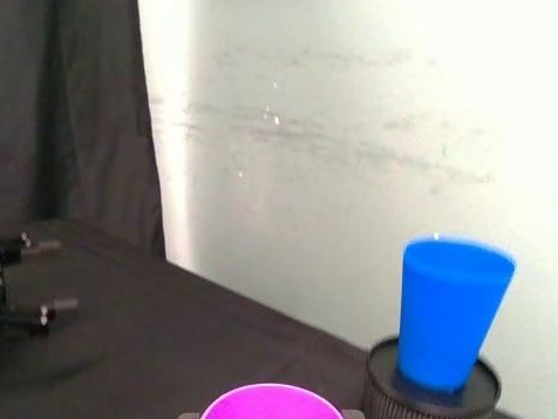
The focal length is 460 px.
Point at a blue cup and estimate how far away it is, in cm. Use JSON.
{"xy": [455, 279], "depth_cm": 25.0}
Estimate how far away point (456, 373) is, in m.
0.28
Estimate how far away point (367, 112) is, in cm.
71.5
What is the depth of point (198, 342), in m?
0.51
